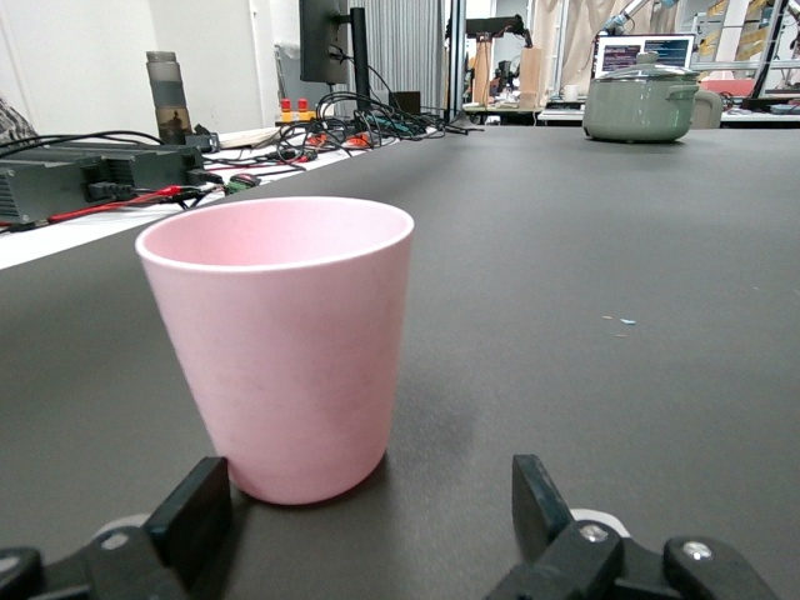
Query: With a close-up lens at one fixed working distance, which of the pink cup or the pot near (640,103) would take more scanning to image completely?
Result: The pot.
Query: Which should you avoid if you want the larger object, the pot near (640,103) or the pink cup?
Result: The pink cup.
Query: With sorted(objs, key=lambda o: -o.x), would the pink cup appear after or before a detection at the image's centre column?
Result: After.
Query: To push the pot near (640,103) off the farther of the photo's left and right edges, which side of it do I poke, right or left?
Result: Right.
